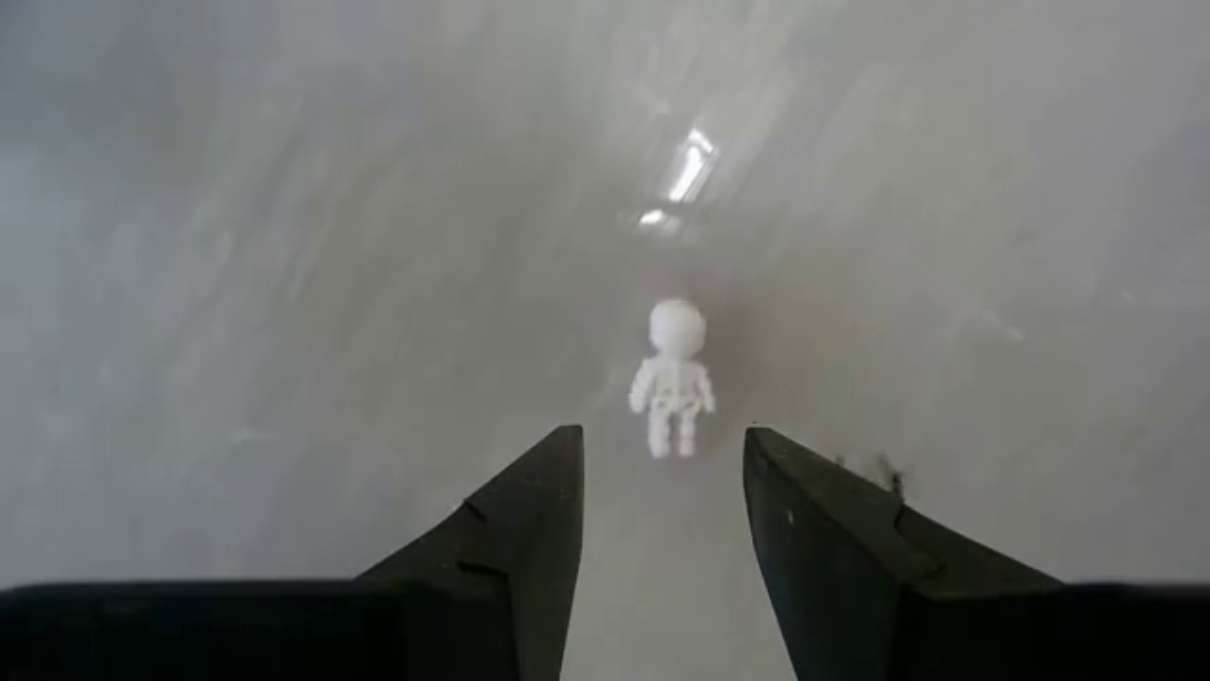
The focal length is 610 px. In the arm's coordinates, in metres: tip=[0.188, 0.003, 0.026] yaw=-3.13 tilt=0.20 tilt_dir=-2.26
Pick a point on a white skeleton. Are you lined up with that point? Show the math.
White skeleton: at (670, 390)
Spot straight below the gripper: (635, 399)
Gap right in the picture ≈ 0.009 m
Gap up in the picture ≈ 0.002 m
Picture right, in the arm's axes = (cos(yaw), sin(yaw)) = (cos(-3.13), sin(-3.13)) = (-1.000, -0.012)
Picture up, in the arm's axes = (-sin(yaw), cos(yaw)) = (0.012, -1.000)
Move = gap right · picture right + gap up · picture up = 0.009 · (-1.000, -0.012) + 0.002 · (0.012, -1.000) = (-0.009, -0.002) m
Goal = tip + move = (0.188, 0.003) + (-0.009, -0.002) = (0.179, 0.001) m
Length of the move = √((-0.009)² + (-0.002)²) = 0.009 m
Lined up (within 0.02 m)? 0.009 < 0.02, so yes
